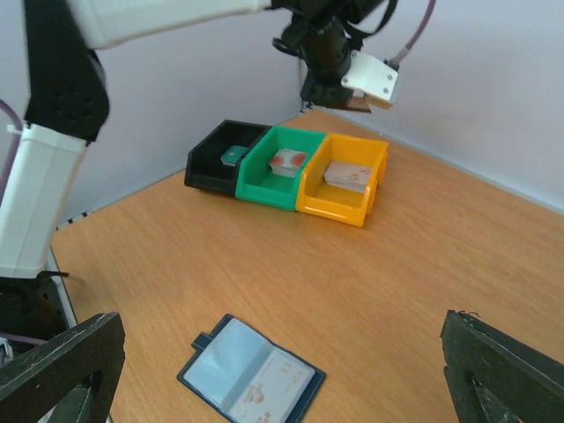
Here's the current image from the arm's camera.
on the wrist cam picture how far up or down is the point at <275, 385> from where the fingers aim
No need to be exact. Don't use digits. Down two hundred eighty-nine millimetres
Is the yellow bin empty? No, something is inside it.
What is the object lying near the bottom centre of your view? It is a clipboard-like dark-edged board with pale sheets or panels on it.
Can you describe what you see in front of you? A white and black robot arm reaches over a wooden table that has a row of black, green and yellow bins at the back and a flat, dark-edged item with pale panels at the front.
